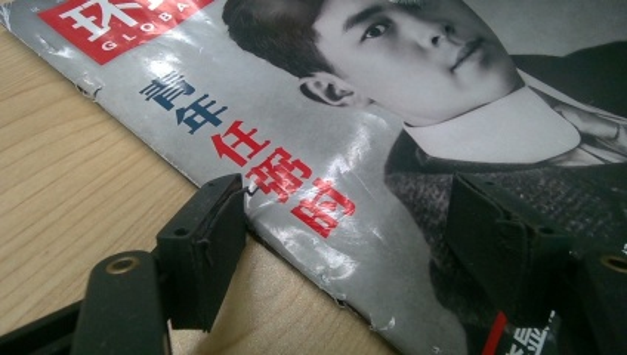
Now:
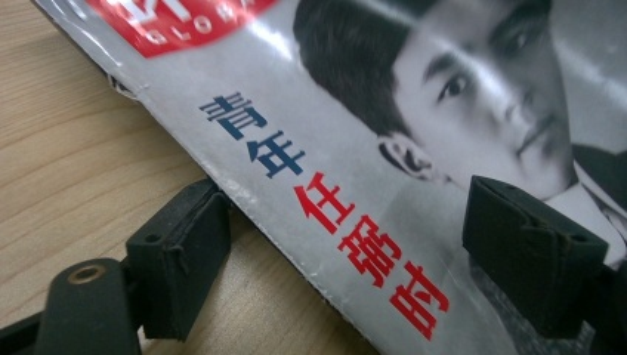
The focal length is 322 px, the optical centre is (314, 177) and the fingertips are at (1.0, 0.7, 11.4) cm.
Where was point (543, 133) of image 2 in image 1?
[476, 51]
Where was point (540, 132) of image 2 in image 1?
[472, 50]
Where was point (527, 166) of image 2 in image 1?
[462, 78]
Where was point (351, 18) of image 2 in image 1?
out of view
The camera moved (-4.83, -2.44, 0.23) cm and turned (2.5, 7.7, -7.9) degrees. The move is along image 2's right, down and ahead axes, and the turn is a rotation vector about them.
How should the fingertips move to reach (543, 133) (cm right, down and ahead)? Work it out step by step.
Match in image 1: (476, 51)
Lens distortion: small
Corrected for the turn = (476, 51) rotated by (-2.5, -7.7, 7.9) degrees = (437, 92)
Parallax in x = 437 - 543 = -106 px
Pixels from centre = 437 - 314 = 123 px
Depth = (focal length · move right - pixels from centre · move ahead) / parallax = (322 · (-4.83) - 123 · 0.23) / (-106) = (-1555.26 - 28.29) / (-106) = -1583.55 / (-106) = 14.9 cm
Right of the camera = (x - centre x) · depth / focal length = (543 - 314) · 14.9 / 322 = 10.6 cm
Down from the camera = (y - centre y) · depth / focal length = (133 - 177) · 14.9 / 322 = -2.0 cm
Offset = (right, down, depth) - fingertips = (10.6, -2.0, 14.9) - (1.0, 0.7, 11.4) = (9.6, -2.7, 3.5) cm
If I closed now, would that point be between the fingertips? no
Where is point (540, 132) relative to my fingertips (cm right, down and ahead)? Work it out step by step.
Match in image 1: (472, 50)
Lens distortion: small
Corrected for the turn = (472, 50) rotated by (-2.5, -7.7, 7.9) degrees = (433, 91)
Parallax in x = 433 - 540 = -107 px
Pixels from centre = 433 - 314 = 119 px
Depth = (focal length · move right - pixels from centre · move ahead) / parallax = (322 · (-4.83) - 119 · 0.23) / (-107) = (-1555.26 - 27.37) / (-107) = -1582.63 / (-107) = 14.8 cm
Right of the camera = (x - centre x) · depth / focal length = (540 - 314) · 14.8 / 322 = 10.4 cm
Down from the camera = (y - centre y) · depth / focal length = (132 - 177) · 14.8 / 322 = -2.1 cm
Offset = (right, down, depth) - fingertips = (10.4, -2.1, 14.8) - (1.0, 0.7, 11.4) = (9.4, -2.8, 3.4) cm
If I closed now, would that point be between the fingertips? no
